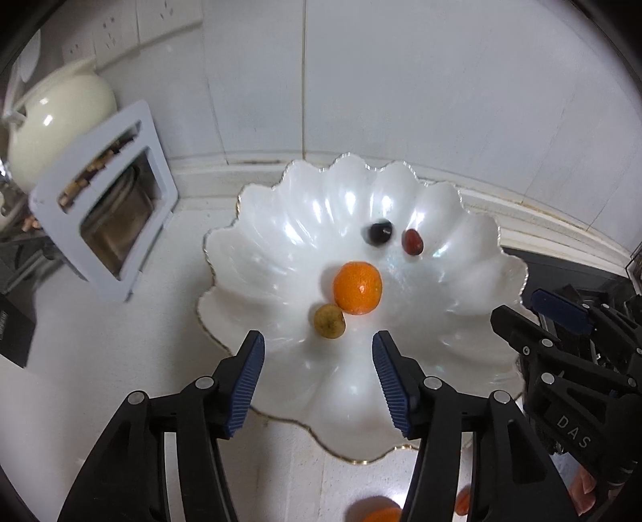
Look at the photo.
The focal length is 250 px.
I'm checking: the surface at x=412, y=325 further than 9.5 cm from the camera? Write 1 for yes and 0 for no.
1
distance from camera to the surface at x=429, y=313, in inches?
8.7 in
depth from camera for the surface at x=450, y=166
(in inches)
10.5 in
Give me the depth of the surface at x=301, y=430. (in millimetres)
165 mm
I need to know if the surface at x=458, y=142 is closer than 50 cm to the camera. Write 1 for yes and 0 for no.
1
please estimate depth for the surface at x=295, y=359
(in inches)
7.1 in
